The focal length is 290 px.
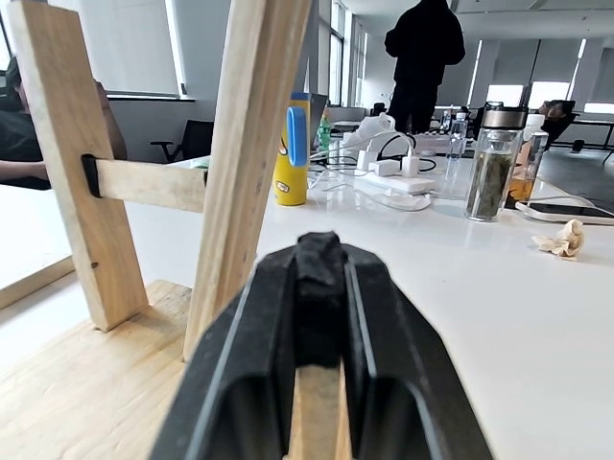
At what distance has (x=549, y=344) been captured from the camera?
0.752 feet

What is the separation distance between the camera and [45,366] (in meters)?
0.174

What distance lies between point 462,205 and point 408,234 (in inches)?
8.69

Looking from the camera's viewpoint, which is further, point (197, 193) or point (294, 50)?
point (197, 193)

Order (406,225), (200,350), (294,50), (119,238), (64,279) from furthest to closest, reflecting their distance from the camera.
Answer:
(406,225), (64,279), (119,238), (294,50), (200,350)

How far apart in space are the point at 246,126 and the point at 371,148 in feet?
2.331

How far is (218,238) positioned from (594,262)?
45.1 cm

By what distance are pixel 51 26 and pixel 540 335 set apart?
0.408 meters

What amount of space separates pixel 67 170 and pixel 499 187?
0.556m

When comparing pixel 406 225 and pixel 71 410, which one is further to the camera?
pixel 406 225

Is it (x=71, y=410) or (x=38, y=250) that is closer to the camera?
(x=71, y=410)

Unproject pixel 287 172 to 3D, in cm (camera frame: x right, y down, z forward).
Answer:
(-4.6, -14.0, 56.1)

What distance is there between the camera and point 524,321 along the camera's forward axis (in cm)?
25.5

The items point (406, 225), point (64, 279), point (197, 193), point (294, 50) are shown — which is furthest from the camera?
point (406, 225)

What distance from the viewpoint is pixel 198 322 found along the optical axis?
17.4 cm

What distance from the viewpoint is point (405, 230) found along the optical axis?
0.451 m

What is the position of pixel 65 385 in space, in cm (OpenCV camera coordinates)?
(-13.8, 7.9, 16.3)

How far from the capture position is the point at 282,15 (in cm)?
11.7

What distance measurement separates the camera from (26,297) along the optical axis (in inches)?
10.82

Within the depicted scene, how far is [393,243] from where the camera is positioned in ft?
1.325

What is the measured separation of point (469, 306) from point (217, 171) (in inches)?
9.99

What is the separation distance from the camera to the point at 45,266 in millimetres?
297

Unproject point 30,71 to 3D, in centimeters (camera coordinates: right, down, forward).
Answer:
(-16.8, -10.4, 17.0)
